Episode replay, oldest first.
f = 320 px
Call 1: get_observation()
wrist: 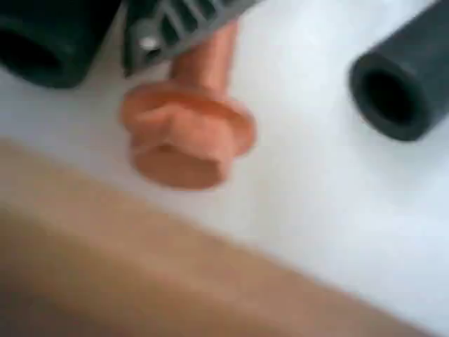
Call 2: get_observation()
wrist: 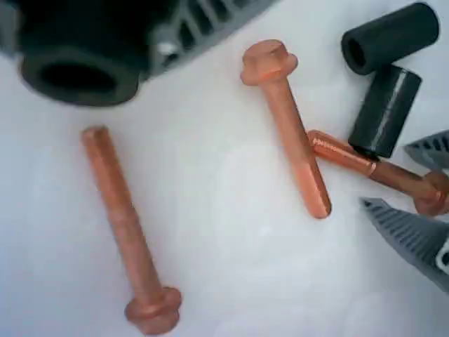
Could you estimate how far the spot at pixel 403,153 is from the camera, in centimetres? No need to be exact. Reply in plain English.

The camera is 19 centimeters from the spot at pixel 403,153.

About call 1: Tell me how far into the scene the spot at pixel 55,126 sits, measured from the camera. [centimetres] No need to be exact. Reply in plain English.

Looks like 13 centimeters.

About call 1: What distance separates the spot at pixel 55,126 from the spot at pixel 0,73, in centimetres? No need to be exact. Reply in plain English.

Straight line: 3 centimeters.

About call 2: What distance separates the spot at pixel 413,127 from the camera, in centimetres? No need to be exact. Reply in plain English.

19 centimeters.

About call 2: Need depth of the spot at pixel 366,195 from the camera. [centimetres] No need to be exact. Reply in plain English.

19 centimeters.

